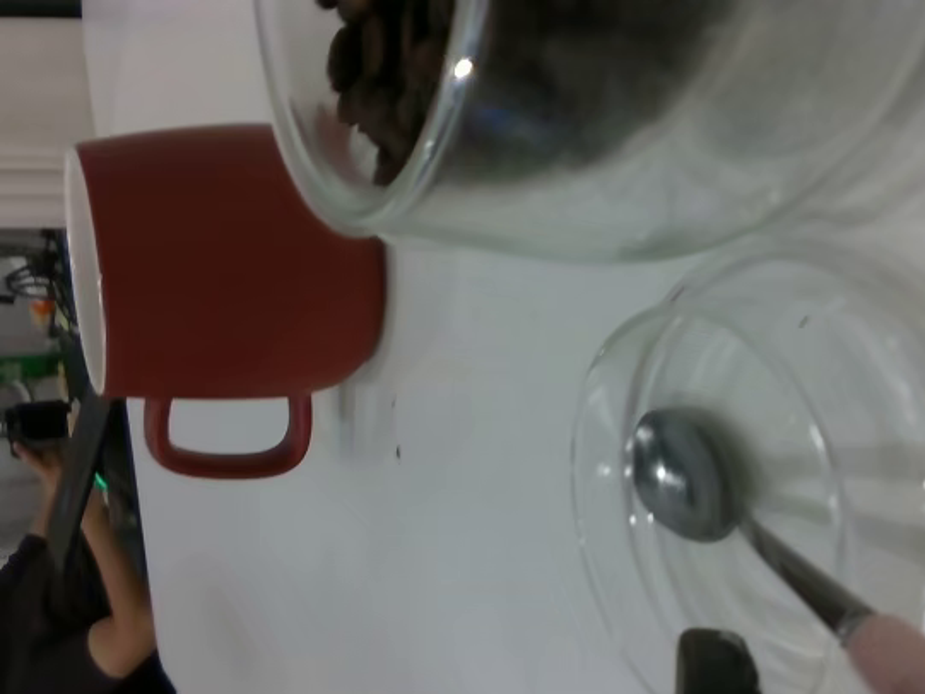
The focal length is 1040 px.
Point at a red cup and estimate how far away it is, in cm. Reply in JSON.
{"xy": [214, 289], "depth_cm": 31.9}
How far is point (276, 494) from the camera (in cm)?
52.3
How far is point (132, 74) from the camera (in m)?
0.710
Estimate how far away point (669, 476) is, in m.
0.205
